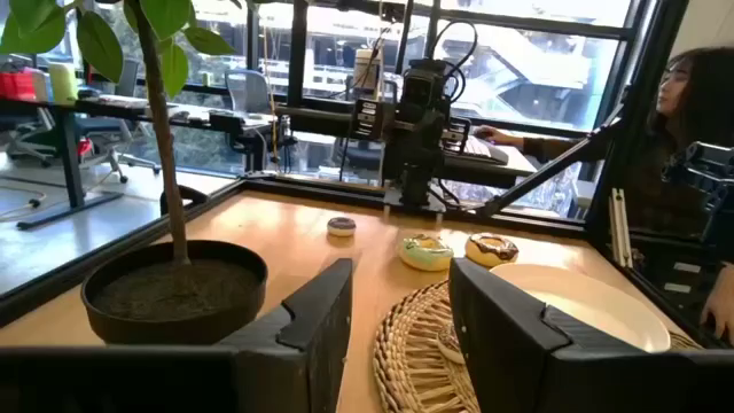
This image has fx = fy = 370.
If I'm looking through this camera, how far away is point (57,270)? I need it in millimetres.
Roughly 417 mm from the viewpoint.
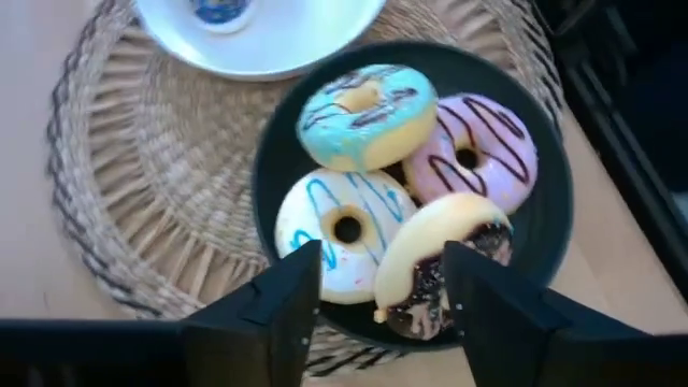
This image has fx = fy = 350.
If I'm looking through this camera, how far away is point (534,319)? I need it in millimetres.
Roughly 60 mm from the viewpoint.
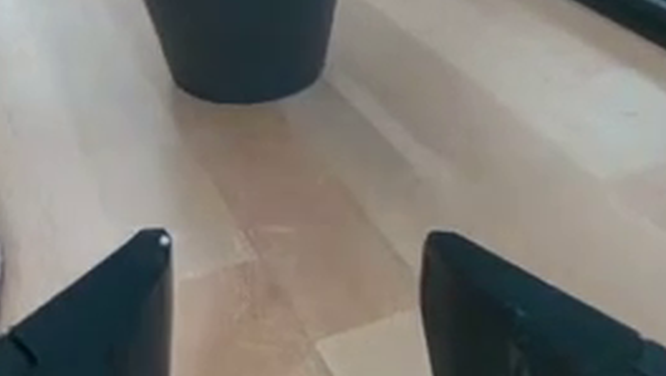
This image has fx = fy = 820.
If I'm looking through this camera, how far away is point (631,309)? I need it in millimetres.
Roughly 300 mm from the viewpoint.
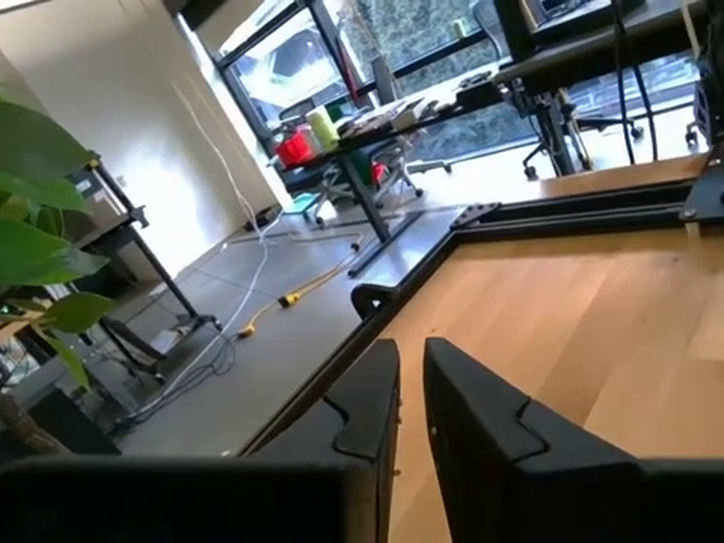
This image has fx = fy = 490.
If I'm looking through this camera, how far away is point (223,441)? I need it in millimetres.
Roughly 2394 mm from the viewpoint.
